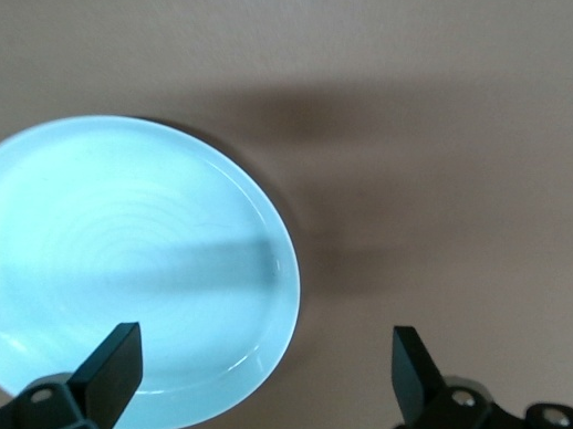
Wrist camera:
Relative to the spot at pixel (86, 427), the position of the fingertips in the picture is higher.
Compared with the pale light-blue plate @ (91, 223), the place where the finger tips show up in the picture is lower.
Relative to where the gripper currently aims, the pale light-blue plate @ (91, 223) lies 4.0 inches left and 1.1 inches up.
